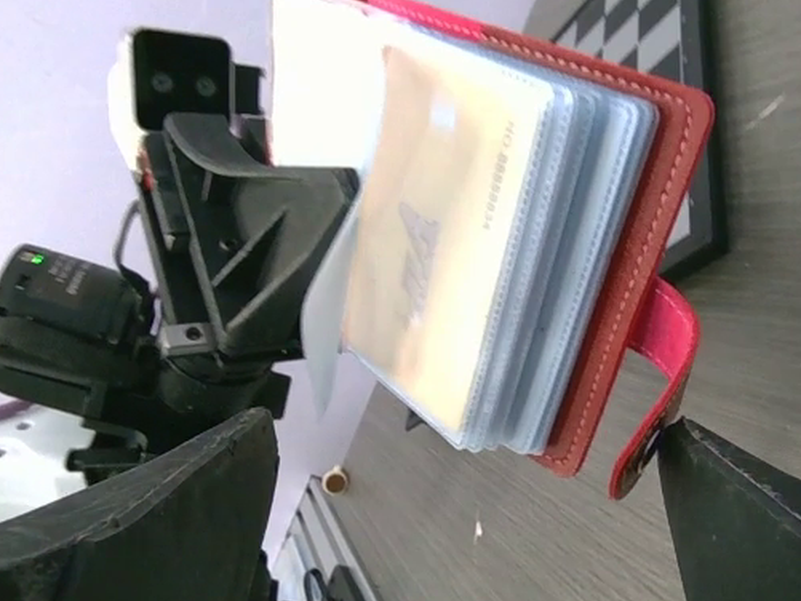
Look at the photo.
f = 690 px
To shove the chessboard at (638, 26) toward the middle of the image, which side of it do you press on, left or right?
Right
Suppose the card holder at (643, 320) moved straight down the image without any sideways drift. Would it end up in the left half of the frame?
No
